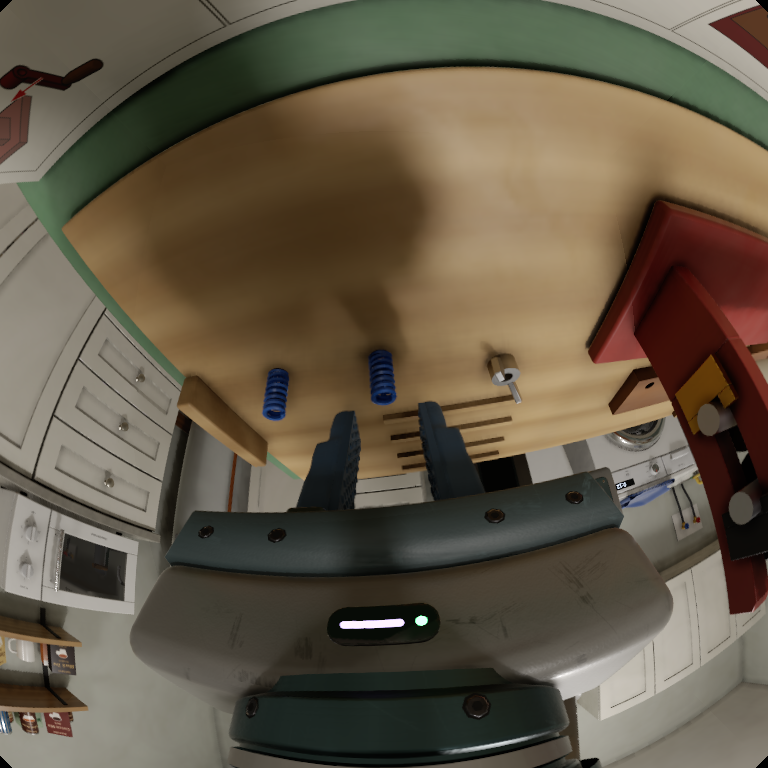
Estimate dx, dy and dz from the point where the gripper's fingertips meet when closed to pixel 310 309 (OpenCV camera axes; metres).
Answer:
(-0.036, -0.054, -0.020)

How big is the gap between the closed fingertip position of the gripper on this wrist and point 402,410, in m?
0.064

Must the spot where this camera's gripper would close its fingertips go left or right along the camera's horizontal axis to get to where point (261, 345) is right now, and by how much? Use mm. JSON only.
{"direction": "left", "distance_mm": 66}

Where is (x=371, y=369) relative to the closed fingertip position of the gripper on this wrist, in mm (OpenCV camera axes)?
(-9, -28, 2)

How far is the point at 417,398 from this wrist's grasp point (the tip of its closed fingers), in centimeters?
5.6

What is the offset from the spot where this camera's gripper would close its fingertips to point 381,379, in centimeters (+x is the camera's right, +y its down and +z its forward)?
(-0.4, -2.2, -0.4)

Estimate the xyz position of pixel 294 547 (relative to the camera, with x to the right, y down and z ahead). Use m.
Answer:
(-0.020, 0.036, 0.063)

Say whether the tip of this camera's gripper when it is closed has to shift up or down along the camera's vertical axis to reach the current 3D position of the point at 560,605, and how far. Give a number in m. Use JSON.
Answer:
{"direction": "down", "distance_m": 0.018}

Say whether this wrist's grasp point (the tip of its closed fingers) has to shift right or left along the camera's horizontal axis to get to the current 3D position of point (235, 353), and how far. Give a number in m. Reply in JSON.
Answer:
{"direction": "left", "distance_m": 0.083}

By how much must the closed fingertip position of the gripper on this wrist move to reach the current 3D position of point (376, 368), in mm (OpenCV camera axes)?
(-6, -28, 0)

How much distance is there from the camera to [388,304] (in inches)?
5.69

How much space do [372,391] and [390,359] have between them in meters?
0.022

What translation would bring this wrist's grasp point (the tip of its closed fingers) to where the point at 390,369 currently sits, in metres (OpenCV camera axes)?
(0.001, -0.028, 0.003)

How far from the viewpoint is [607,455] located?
3.804ft

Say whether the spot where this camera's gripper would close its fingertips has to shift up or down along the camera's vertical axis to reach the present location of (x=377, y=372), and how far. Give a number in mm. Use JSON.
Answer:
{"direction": "up", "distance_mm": 26}

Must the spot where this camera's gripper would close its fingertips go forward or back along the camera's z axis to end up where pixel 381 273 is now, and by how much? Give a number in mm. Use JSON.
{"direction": "back", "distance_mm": 33}

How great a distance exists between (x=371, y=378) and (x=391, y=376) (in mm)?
10

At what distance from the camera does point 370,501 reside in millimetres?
1253

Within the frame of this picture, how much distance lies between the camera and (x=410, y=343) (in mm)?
168

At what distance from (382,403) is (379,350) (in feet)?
0.092
